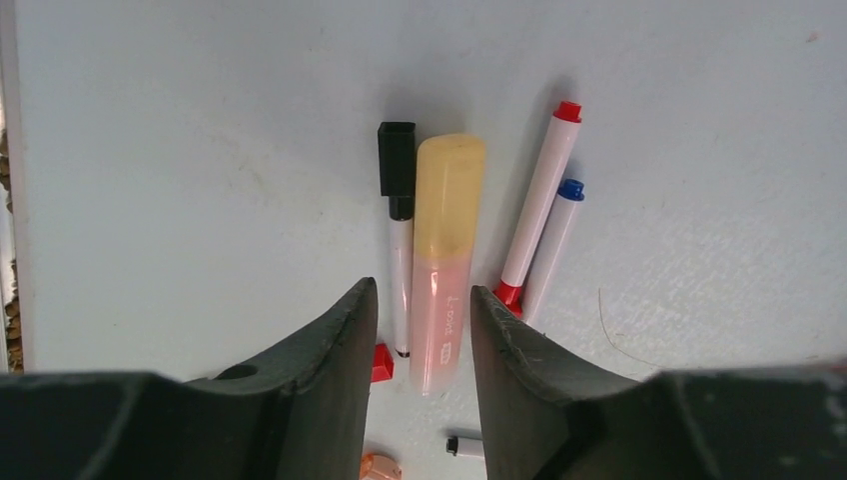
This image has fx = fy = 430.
For my lab report, what is the width of the cream-capped pink highlighter at x=450, y=154?
[A] 2.1 centimetres [B] 3.8 centimetres
A
how far away is the cream-capped pink highlighter at x=450, y=154 from the camera in this shot
[A] 9.1 centimetres [B] 13.4 centimetres
B
